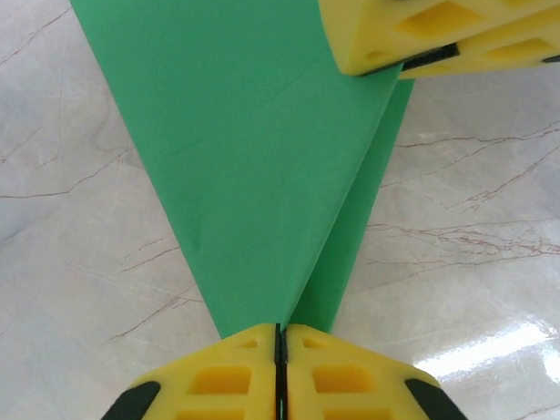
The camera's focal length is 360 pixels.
The camera is separated from the spot at pixel x=216, y=222 by 4.3 inches.
Along the camera's viewing axis, the spot at pixel x=242, y=12 is 4.3 inches out.
The camera sees the spot at pixel x=507, y=269 at a depth of 4.0 inches.
The 3D distance between the spot at pixel x=127, y=26 and the spot at pixel x=507, y=269 comes to 5.4 inches.
The vector from the spot at pixel x=258, y=277 to the spot at pixel x=242, y=12 has a length of 3.2 inches.
